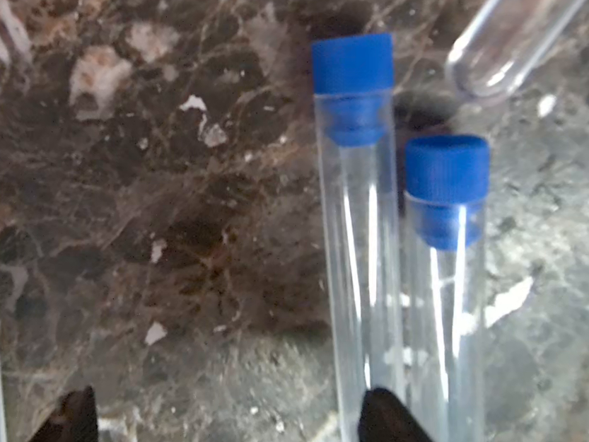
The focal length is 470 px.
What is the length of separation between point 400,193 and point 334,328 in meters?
0.034

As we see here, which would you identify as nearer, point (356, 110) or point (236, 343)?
point (356, 110)

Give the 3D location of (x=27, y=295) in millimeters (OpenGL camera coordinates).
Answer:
(-66, -17, -114)

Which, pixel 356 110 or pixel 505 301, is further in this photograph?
pixel 505 301

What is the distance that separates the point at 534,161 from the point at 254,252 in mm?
64

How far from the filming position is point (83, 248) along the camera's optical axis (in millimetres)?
111

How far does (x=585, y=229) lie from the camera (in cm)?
11.6

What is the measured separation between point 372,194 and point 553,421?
0.069 metres

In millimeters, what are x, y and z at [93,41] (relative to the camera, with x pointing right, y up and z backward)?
(-45, 37, -97)

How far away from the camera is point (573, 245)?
0.117m

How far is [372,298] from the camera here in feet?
0.382

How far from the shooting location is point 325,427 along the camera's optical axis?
0.128 metres

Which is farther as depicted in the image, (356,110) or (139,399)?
(139,399)

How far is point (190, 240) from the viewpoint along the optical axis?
112 millimetres

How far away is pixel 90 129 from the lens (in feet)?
0.336

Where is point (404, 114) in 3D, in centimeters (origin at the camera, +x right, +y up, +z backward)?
(2.3, 2.2, -10.7)

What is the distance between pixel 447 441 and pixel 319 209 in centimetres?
6.2

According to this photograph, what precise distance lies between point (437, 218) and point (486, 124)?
0.023 m

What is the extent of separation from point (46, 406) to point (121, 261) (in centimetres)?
4.4

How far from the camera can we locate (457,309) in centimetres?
12.0

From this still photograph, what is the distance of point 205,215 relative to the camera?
11.0cm
